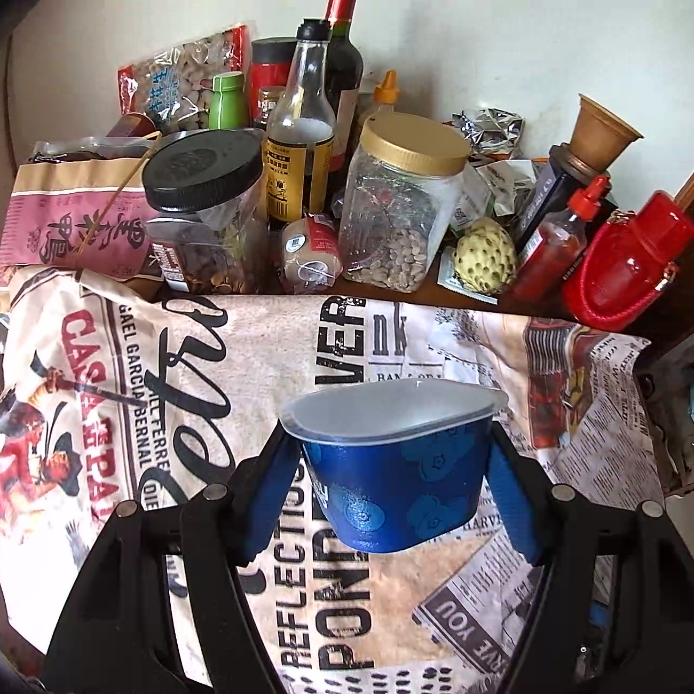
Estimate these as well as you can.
**Give the 3D distance separating the newspaper-print tablecloth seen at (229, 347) and the blue plastic cup seen at (397, 480). I need it in centimetres.**
About 22.4 cm apart.

**Quick one: depth of the blue plastic cup? I need it in centimetres.**
Estimated at 8.9 cm.

**I'm curious how wide the custard apple is. I need it in centimetres.**
roughly 6.8 cm

**Quick one: depth of the custard apple? I need it in centimetres.**
31.1 cm or so.

